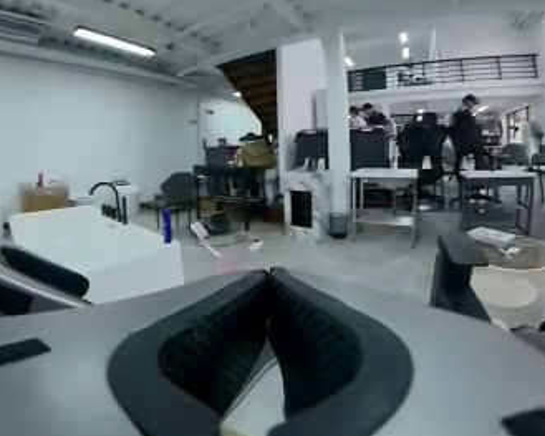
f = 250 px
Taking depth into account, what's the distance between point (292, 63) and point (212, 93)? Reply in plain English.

The real-world distance between point (292, 63) and point (212, 93) is approximately 244 centimetres.

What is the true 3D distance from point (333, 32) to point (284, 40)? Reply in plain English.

A string stretched from point (333, 32) to point (284, 40) would measure 83 centimetres.

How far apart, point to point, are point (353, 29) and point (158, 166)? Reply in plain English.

The actual distance between point (353, 29) and point (158, 166) is close to 474 centimetres.

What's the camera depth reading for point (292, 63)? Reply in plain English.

The depth of point (292, 63) is 375 centimetres.

